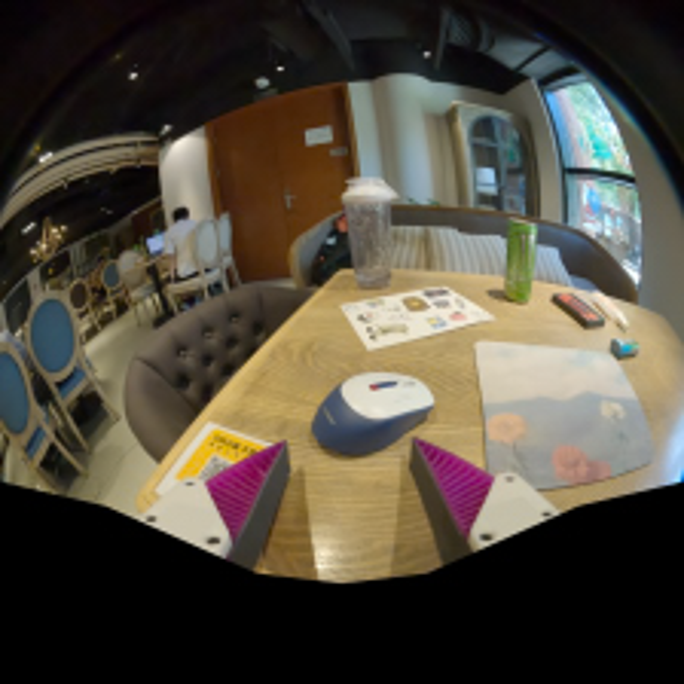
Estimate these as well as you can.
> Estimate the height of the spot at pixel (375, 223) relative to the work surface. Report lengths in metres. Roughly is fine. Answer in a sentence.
It's 0.14 m up.
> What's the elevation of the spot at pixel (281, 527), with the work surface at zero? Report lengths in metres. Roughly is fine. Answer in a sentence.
It's 0.00 m up.
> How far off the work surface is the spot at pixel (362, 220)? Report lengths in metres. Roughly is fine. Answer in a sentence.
It's 0.14 m up.
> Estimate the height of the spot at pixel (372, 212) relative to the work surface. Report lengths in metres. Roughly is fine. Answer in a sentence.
It's 0.16 m up.
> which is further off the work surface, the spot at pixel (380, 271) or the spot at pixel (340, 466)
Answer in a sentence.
The spot at pixel (380, 271) is higher.
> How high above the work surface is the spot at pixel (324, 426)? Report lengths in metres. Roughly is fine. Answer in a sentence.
It's 0.02 m up.
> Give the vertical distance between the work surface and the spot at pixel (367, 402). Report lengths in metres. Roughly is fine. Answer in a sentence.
Its height is 0.03 m.
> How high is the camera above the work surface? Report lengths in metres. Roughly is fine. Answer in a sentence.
The camera is at 0.19 m.
